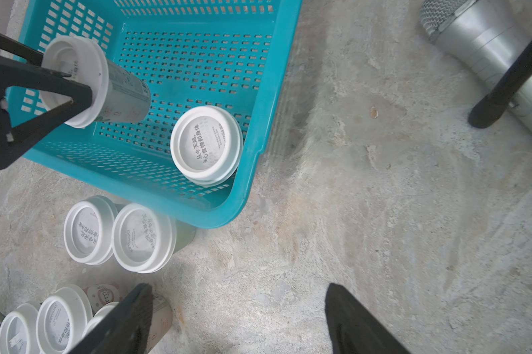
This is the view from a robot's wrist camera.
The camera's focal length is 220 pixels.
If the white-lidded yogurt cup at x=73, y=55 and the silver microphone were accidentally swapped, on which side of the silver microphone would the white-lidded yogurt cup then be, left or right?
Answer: Right.
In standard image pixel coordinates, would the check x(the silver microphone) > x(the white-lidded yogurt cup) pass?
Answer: Yes.
